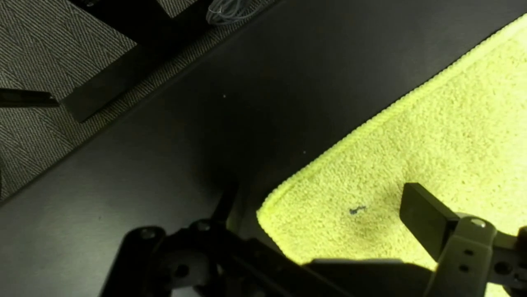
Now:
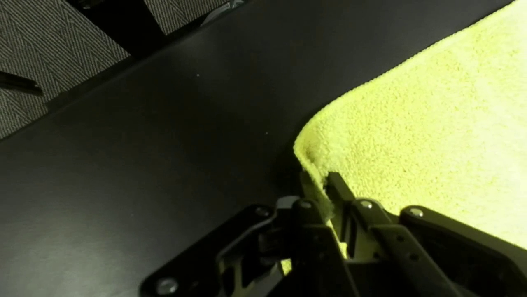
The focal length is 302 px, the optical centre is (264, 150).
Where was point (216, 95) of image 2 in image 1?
[247, 116]
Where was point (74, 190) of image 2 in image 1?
[108, 229]
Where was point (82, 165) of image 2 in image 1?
[113, 203]
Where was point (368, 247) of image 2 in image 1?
on the gripper
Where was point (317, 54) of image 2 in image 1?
[357, 58]
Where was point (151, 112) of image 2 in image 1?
[178, 141]
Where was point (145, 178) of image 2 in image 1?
[179, 210]
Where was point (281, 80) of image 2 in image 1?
[317, 91]
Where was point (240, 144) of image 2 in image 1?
[276, 166]
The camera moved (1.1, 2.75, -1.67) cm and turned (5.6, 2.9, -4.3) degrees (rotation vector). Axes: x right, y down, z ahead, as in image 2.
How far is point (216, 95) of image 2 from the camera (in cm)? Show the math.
Same point in image 1: (247, 116)
Lens distortion: small
With the camera's turn undone = (247, 116) rotated by (-5.6, -2.9, 4.3) degrees = (233, 144)
Parallax in y = 144 - 95 = 49 px
Pixels from centre = 144 - 150 = -6 px
Depth = (focal length * move down - pixels from centre * move ahead) / parallax = (302 * 2.75 - (-6) * (-1.67)) / 49 = (830.5 - 10.02) / 49 = 820.48 / 49 = 16.7 cm
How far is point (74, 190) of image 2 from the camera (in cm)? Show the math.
Same point in image 1: (108, 229)
Lens distortion: small
With the camera's turn undone = (108, 229) rotated by (-5.6, -2.9, 4.3) degrees = (76, 251)
Parallax in y = 251 - 190 = 61 px
Pixels from centre = 251 - 150 = 101 px
Depth = (focal length * move down - pixels from centre * move ahead) / parallax = (302 * 2.75 - 101 * (-1.67)) / 61 = (830.5 - (-168.67)) / 61 = 999.17 / 61 = 16.4 cm
